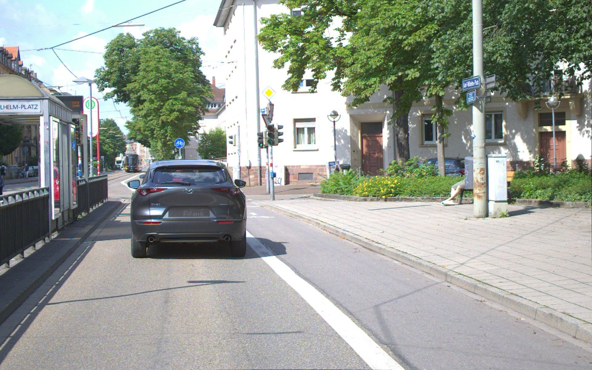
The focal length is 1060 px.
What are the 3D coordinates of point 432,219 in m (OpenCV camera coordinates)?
(3.05, 0.84, 23.28)

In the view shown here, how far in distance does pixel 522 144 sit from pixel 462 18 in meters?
20.8

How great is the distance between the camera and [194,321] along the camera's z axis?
1009 cm

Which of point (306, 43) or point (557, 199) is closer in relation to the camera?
point (557, 199)

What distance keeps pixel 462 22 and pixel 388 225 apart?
34.6 feet

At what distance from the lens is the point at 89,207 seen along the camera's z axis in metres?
27.0

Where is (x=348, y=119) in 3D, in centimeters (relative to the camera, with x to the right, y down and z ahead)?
(279, -318, 5438)

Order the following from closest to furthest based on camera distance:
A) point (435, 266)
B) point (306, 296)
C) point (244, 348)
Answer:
point (244, 348) → point (306, 296) → point (435, 266)

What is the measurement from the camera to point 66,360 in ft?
26.9

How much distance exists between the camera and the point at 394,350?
856 centimetres

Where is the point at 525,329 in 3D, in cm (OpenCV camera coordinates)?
(212, 135, 968)

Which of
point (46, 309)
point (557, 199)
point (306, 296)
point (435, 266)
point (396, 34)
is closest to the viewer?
point (46, 309)

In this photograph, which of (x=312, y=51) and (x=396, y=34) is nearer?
(x=396, y=34)

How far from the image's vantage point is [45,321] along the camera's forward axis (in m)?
9.99

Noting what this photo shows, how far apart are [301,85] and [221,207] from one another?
111 ft

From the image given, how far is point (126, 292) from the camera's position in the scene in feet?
40.8

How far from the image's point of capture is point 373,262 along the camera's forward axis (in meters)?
15.9

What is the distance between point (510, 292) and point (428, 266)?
3.04 metres

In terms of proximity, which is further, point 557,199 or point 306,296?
point 557,199

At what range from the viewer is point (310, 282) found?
1325cm

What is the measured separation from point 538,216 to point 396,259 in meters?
6.88

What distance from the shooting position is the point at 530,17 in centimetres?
2373

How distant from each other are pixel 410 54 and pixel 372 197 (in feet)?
19.4
